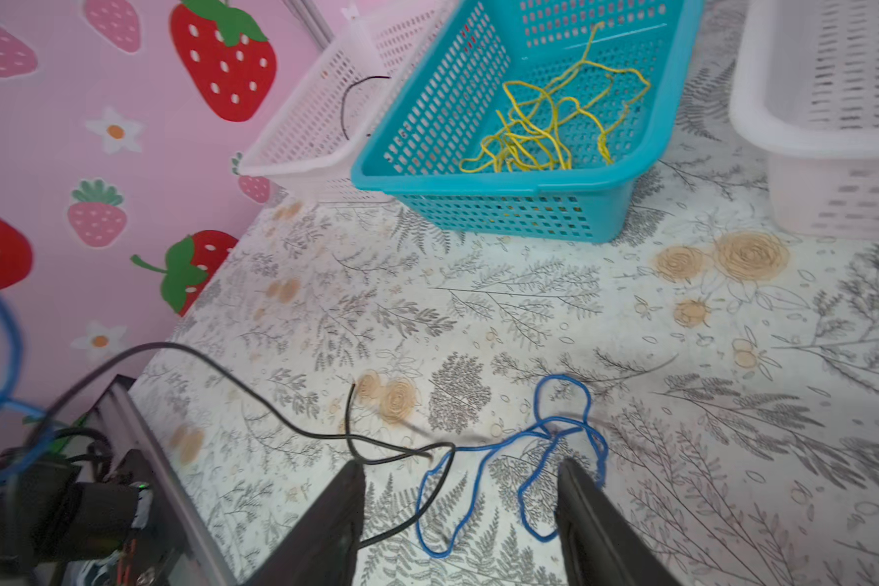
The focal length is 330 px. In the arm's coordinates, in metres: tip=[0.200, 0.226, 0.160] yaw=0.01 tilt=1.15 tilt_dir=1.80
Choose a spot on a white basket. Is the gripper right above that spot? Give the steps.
White basket: at (838, 79)
Spot straight below the gripper: (563, 515)
Offset right in the image ~ 0.258 m
Offset up in the image ~ 0.253 m
Image right, in the arm's axes = (cos(yaw), sin(yaw)) = (cos(0.01), sin(0.01)) = (1.000, 0.010)
Image up, in the arm's axes = (-sin(yaw), cos(yaw)) = (-0.010, 1.000)
Move = offset right * image right + offset up * image up = 0.258 * (1.000, 0.010) + 0.253 * (-0.010, 1.000) = (0.255, 0.256) m
Target = tip + move = (0.200, 0.226) + (0.255, 0.256) = (0.455, 0.482) m
Length of the move = sqrt(0.255**2 + 0.256**2) = 0.361 m
Lined up (within 0.02 m)? 0.361 >= 0.02, so no
